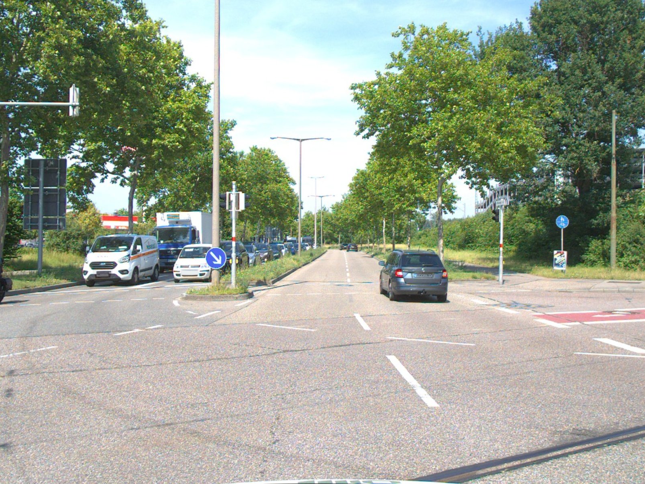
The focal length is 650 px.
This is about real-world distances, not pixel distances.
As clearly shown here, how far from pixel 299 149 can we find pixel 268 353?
47512 mm

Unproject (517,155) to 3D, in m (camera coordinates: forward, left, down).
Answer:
(33.74, -10.06, -4.27)

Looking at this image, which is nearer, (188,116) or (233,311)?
(233,311)

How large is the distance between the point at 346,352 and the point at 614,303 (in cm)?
1223

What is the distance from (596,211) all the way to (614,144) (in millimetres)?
8516

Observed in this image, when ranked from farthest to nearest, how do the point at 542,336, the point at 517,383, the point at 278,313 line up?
1. the point at 278,313
2. the point at 542,336
3. the point at 517,383

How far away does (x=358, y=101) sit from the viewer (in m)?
33.9

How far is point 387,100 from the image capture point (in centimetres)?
3326

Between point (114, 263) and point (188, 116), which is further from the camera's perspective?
point (188, 116)

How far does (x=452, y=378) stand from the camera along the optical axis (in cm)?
761

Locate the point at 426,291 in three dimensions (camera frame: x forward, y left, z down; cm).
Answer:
(1779, -284, 127)

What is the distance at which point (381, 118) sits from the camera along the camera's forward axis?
33461 millimetres

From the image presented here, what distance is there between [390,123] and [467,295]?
1895cm

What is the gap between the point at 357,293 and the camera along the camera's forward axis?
2139 centimetres

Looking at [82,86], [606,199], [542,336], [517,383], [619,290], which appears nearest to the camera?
[517,383]

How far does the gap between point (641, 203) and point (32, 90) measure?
34.1 meters

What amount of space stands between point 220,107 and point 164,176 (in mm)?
25230

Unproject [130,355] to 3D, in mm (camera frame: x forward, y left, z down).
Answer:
(9272, 2745, 1542)

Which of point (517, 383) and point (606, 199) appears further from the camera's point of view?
point (606, 199)

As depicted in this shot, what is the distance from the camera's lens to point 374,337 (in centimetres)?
1116

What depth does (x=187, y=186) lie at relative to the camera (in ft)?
166

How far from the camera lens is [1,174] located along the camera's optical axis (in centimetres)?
2375

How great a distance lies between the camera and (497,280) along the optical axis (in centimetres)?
2994
